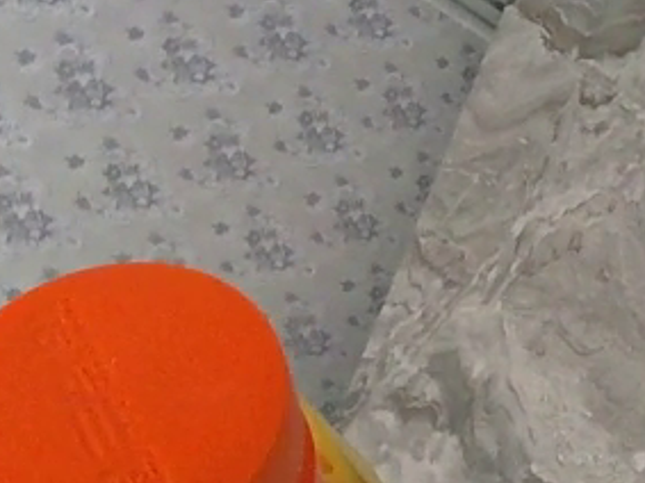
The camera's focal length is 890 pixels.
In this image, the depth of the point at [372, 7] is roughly 82.6 centimeters.
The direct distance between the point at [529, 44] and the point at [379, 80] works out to 15.5 centimeters.
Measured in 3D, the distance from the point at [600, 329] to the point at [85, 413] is 42.6 centimeters.
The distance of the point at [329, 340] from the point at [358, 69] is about 25.0 centimeters.
